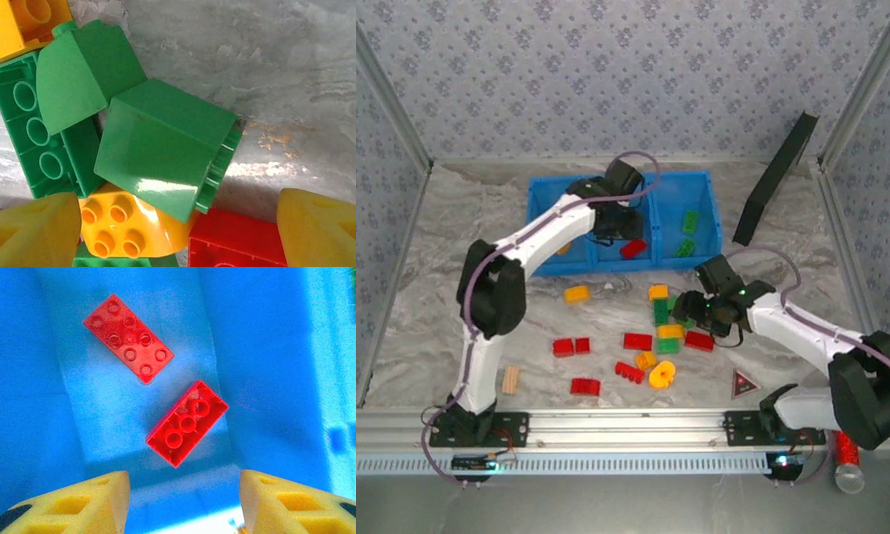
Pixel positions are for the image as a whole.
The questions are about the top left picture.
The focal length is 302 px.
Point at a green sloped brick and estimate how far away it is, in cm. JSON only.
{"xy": [87, 76], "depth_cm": 10.0}
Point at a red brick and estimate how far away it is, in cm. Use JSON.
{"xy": [237, 250], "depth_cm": 10.5}
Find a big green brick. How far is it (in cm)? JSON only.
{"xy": [163, 145], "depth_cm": 9.6}
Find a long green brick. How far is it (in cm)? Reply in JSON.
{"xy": [44, 140], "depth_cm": 13.0}
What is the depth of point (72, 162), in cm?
12.2
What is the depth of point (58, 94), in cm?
10.7
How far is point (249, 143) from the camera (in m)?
0.118
